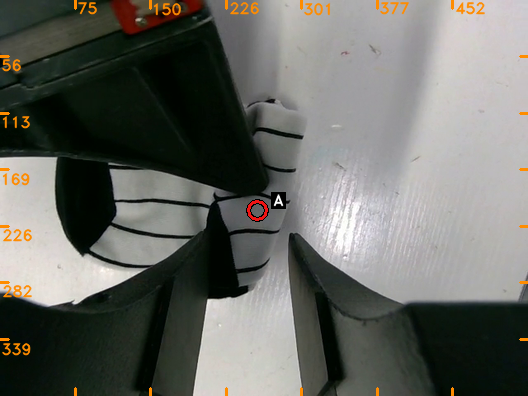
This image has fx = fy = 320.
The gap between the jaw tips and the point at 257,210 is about 14 mm.
